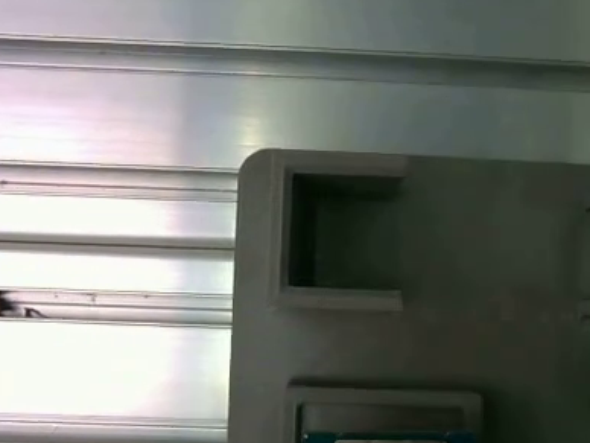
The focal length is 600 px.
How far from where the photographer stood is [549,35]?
0.192 meters

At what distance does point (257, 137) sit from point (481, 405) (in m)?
0.106

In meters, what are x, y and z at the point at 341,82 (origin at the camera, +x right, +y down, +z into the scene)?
(0.015, -0.043, 0.194)

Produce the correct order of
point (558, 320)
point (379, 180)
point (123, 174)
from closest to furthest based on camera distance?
point (379, 180) → point (558, 320) → point (123, 174)

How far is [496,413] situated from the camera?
17.5 cm

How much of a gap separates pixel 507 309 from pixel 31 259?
0.149 m

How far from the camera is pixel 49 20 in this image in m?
0.203

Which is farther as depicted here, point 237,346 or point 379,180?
point 237,346

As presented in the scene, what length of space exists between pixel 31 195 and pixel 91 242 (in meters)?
0.024

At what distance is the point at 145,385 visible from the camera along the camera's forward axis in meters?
0.189

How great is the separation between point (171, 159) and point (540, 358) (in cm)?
13.1

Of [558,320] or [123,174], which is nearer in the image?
[558,320]

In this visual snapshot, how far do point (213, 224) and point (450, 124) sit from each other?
8.1 centimetres

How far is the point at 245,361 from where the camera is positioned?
18.2 cm

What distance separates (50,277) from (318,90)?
0.337ft

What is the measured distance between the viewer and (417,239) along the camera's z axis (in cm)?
18.2

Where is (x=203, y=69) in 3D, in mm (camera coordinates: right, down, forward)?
(-29, -48, 199)

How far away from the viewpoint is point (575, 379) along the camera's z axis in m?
0.175

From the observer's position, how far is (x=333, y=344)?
0.180 meters

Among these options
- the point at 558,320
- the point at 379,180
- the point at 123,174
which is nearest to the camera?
the point at 379,180

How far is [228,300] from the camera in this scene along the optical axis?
0.190m

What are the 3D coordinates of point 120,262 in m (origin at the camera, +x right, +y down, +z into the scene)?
(-0.054, 0.013, 0.194)
